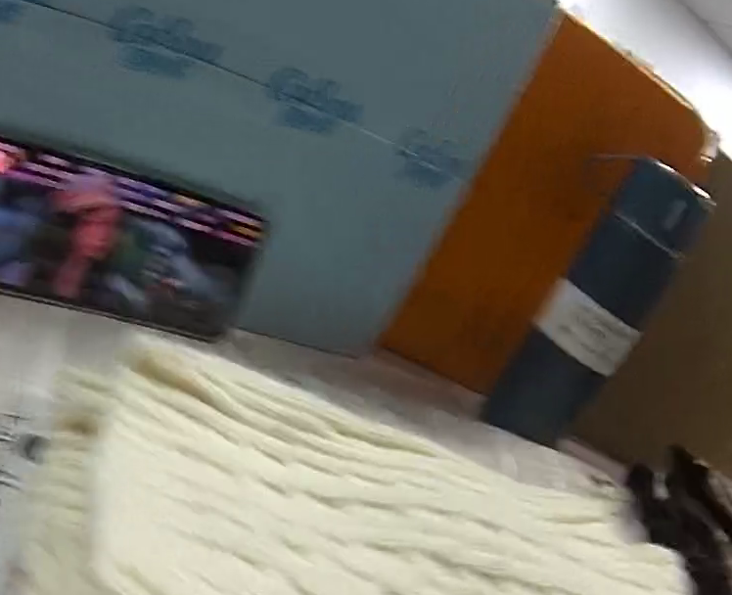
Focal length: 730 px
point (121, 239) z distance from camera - 34 cm
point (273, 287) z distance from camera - 42 cm
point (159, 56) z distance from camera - 33 cm
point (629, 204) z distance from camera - 46 cm
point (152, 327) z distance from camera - 36 cm
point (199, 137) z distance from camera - 36 cm
